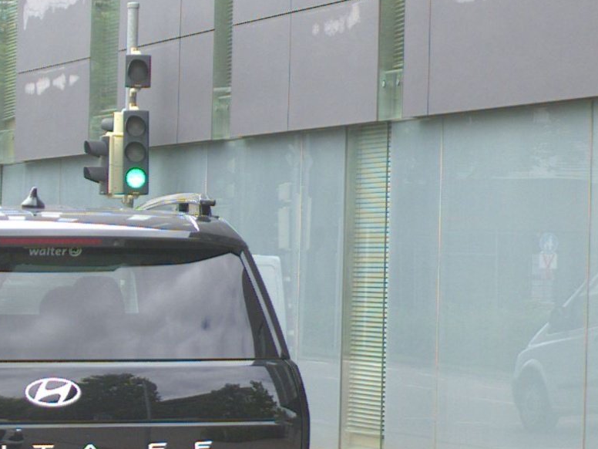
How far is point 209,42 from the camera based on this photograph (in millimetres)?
26511

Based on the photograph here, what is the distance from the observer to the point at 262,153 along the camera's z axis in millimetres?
25428

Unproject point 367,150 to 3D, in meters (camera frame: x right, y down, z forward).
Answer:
(0.59, -0.64, 22.99)

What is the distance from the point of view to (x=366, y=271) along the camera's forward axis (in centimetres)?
2302

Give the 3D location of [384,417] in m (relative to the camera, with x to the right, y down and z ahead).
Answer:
(0.74, 1.64, 22.62)

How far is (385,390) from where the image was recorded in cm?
2265

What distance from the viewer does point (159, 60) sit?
26901 mm

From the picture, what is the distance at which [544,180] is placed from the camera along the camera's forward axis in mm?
19937

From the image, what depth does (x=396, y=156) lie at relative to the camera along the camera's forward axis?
73.6ft

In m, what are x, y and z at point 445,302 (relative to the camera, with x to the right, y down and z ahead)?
(1.18, 0.62, 21.32)

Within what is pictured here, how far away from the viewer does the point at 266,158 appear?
25250mm

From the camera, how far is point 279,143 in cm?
2503
